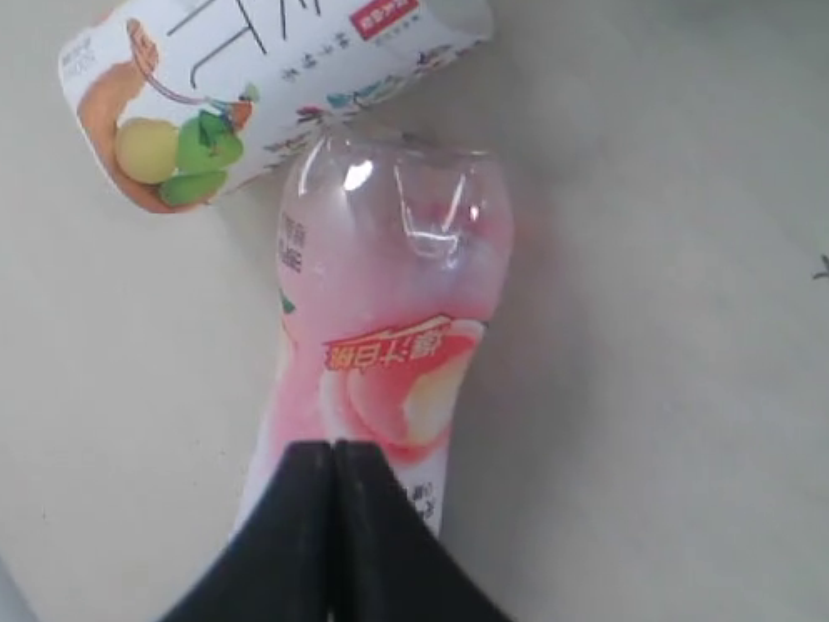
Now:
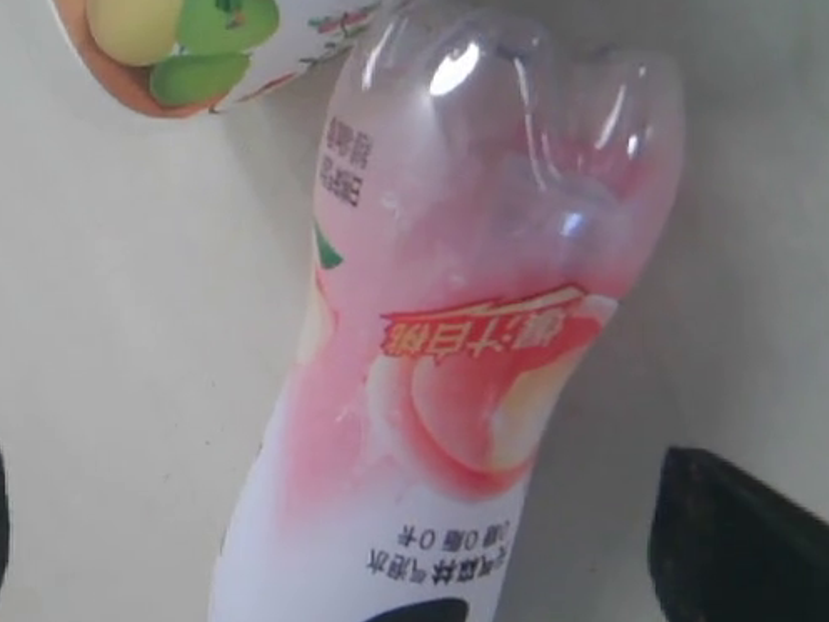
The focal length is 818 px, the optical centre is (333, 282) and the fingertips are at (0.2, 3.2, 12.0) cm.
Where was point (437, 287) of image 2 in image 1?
[355, 322]
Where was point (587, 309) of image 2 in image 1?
[457, 329]
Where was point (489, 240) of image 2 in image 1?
[384, 288]
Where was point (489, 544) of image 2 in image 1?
[417, 499]
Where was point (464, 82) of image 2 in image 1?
[366, 181]
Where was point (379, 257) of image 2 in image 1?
[316, 305]
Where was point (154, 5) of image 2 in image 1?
[159, 145]
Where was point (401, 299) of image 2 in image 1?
[333, 331]
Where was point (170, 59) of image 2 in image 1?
[173, 177]
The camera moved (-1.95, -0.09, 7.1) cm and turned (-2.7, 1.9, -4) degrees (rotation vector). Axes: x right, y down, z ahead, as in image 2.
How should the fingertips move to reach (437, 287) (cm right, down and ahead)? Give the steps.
Match in image 1: (355, 322)
Lens distortion: small
Without the rotation = (355, 322) rotated by (2.7, -1.9, 4) degrees = (326, 284)
Parallax in x = 326 - 437 = -111 px
Pixels from centre = 326 - 333 = -7 px
Depth = (focal length * move right - pixels from centre * move ahead) / parallax = (818 * (-1.95) - (-7) * 7.1) / (-111) = (-1595.1 - (-49.7)) / (-111) = -1545.4 / (-111) = 13.9 cm
Right of the camera = (x - centre x) * depth / focal length = (437 - 333) * 13.9 / 818 = 1.8 cm
Down from the camera = (y - centre y) * depth / focal length = (287 - 282) * 13.9 / 818 = 0.1 cm
From the fingertips = (right, down, depth) - fingertips = (1.8, 0.1, 13.9) - (0.2, 3.2, 12.0) = (1.6, -3.1, 1.9) cm
Would the fingertips close on that exact spot? no
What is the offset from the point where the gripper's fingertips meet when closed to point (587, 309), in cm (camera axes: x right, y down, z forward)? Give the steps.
Match in image 1: (457, 329)
Lens distortion: small
Without the rotation = (457, 329) rotated by (2.7, -1.9, 4) degrees = (427, 298)
Parallax in x = 427 - 587 = -160 px
Pixels from centre = 427 - 333 = 94 px
Depth = (focal length * move right - pixels from centre * move ahead) / parallax = (818 * (-1.95) - 94 * 7.1) / (-160) = (-1595.1 - 667.4) / (-160) = -2262.5 / (-160) = 14.1 cm
Right of the camera = (x - centre x) * depth / focal length = (587 - 333) * 14.1 / 818 = 4.4 cm
Down from the camera = (y - centre y) * depth / focal length = (309 - 282) * 14.1 / 818 = 0.5 cm
From the fingertips = (right, down, depth) - fingertips = (4.4, 0.5, 14.1) - (0.2, 3.2, 12.0) = (4.2, -2.7, 2.1) cm
Would the fingertips close on that exact spot? no
